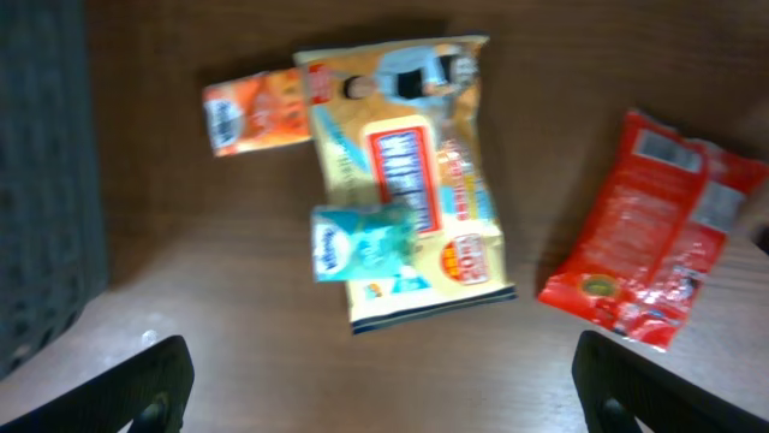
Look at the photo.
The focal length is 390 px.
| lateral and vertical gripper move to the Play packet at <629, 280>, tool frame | Right 0.195 m and down 0.109 m |
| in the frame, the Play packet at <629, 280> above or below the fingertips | Above |
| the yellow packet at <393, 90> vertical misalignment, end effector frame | Up 0.032 m |
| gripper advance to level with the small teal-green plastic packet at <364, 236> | 0.168 m |
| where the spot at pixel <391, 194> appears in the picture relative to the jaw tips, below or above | Above |
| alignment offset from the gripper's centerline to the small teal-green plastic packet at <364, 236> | Left 0.014 m and down 0.059 m |
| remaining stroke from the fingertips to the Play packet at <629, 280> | 0.185 m |
